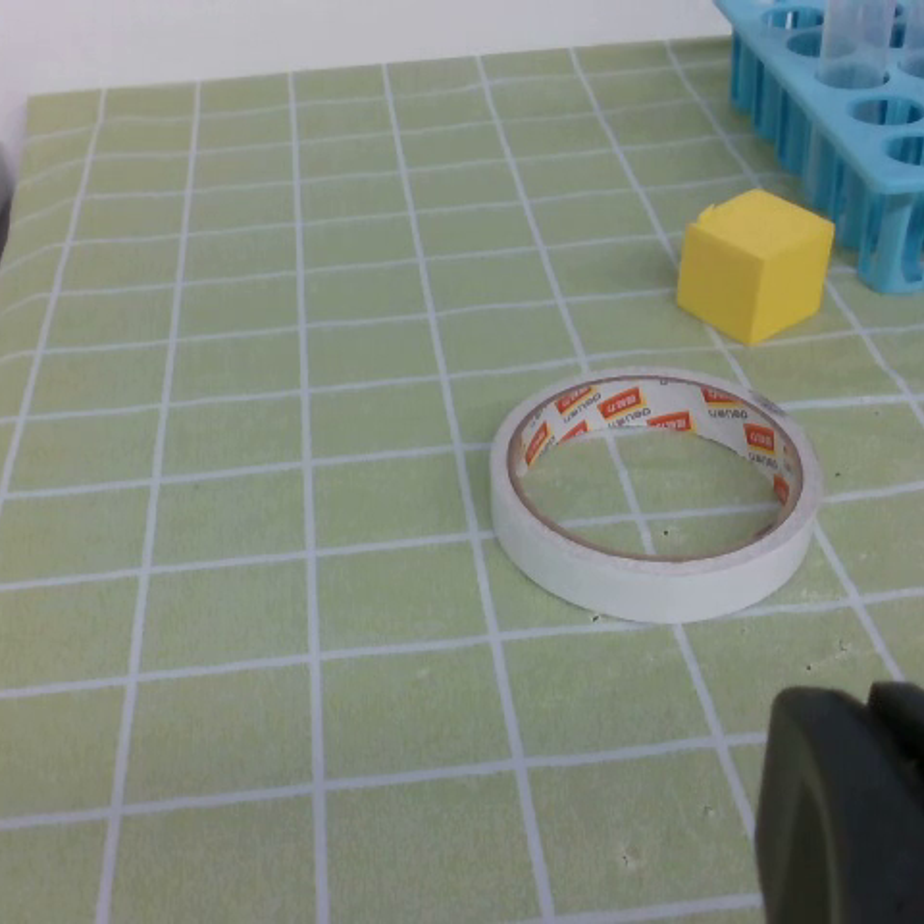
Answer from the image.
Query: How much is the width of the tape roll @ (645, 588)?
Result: roughly 9.1 centimetres
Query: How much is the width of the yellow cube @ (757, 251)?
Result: roughly 5.3 centimetres
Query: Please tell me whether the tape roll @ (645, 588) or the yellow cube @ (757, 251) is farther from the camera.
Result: The yellow cube sits farther back.
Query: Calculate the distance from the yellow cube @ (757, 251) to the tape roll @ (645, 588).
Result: 14.5 centimetres
